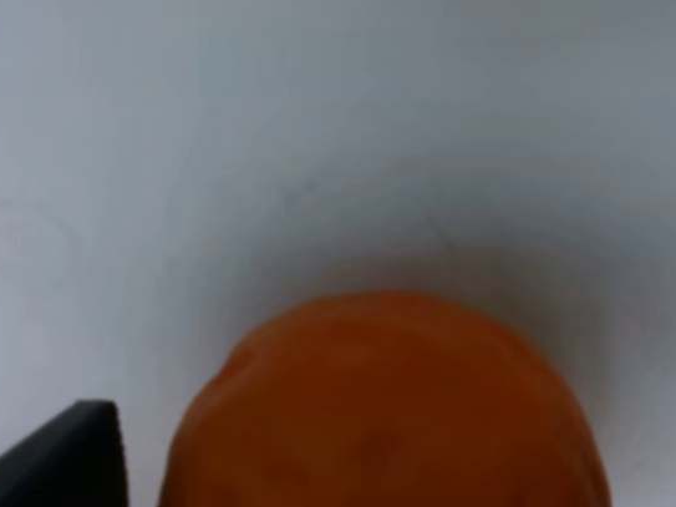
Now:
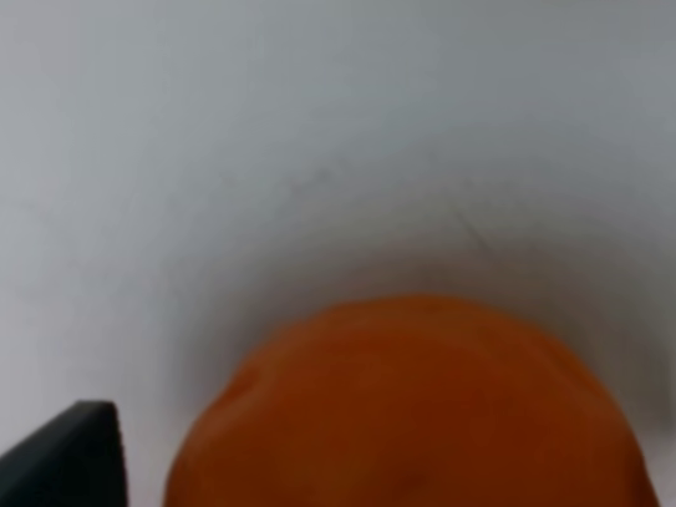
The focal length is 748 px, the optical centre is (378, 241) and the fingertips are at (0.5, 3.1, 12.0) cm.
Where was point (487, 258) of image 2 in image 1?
[453, 258]
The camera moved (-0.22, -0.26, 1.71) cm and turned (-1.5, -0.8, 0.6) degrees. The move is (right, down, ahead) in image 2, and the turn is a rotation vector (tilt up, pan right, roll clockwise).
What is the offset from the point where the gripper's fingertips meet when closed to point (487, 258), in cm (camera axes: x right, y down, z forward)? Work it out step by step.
Match in image 1: (453, 258)
Lens distortion: small
Without the rotation = (453, 258) rotated by (1.5, 0.8, -0.6) degrees = (464, 238)
Shift in x = 464 - 487 = -23 px
Pixels from centre = 464 - 378 = 86 px
Depth = (focal length * move right - pixels from centre * move ahead) / shift = (748 * (-0.22) - 86 * 1.71) / (-23) = (-164.56 - 147.06) / (-23) = -311.62 / (-23) = 13.5 cm
Right of the camera = (x - centre x) * depth / focal length = (487 - 378) * 13.5 / 748 = 2.0 cm
Down from the camera = (y - centre y) * depth / focal length = (258 - 241) * 13.5 / 748 = 0.3 cm
From the fingertips = (right, down, depth) - fingertips = (2.0, 0.3, 13.5) - (0.5, 3.1, 12.0) = (1.5, -2.8, 1.5) cm
Is that point where the fingertips would close? no
